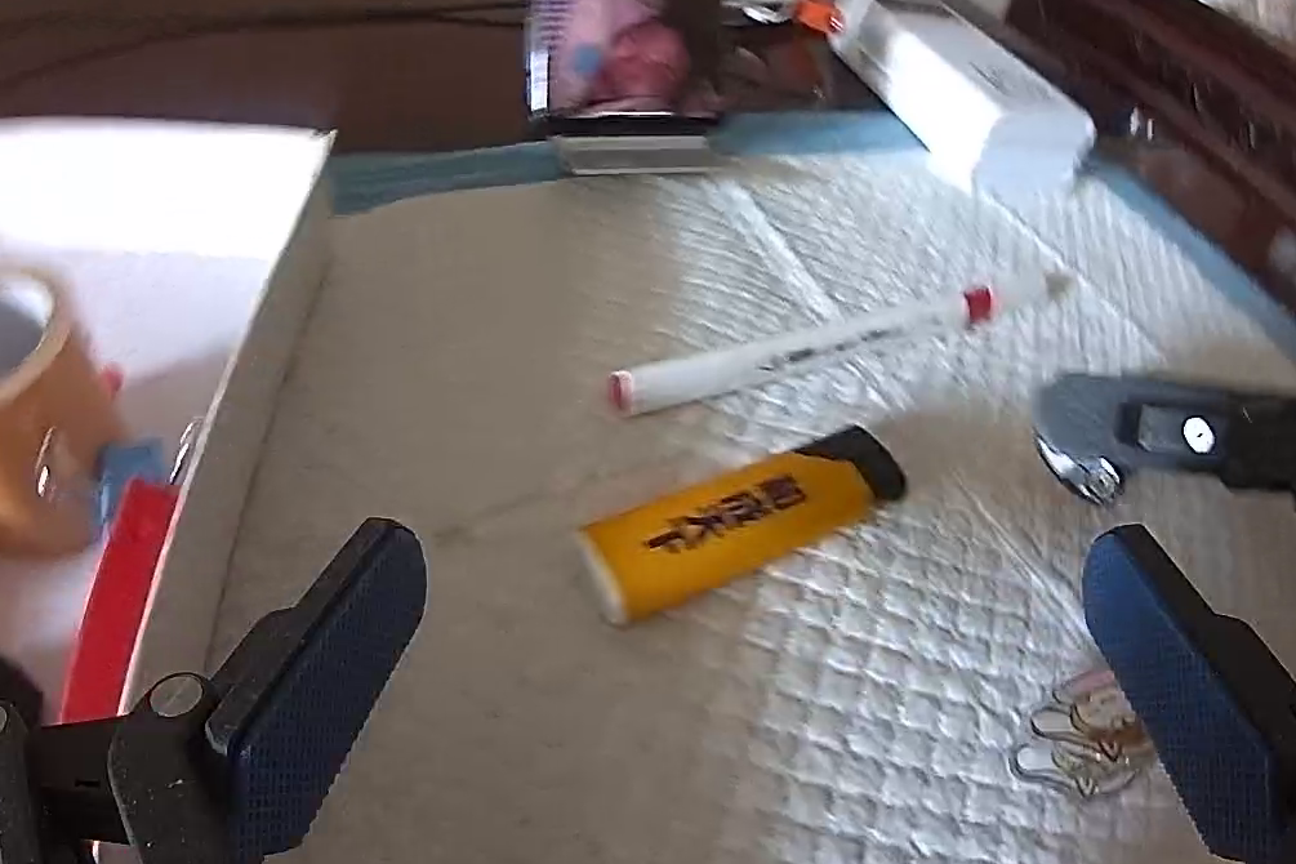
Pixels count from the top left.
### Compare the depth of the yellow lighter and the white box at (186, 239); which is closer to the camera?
The yellow lighter

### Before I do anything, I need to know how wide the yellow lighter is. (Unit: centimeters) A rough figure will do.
Around 2cm

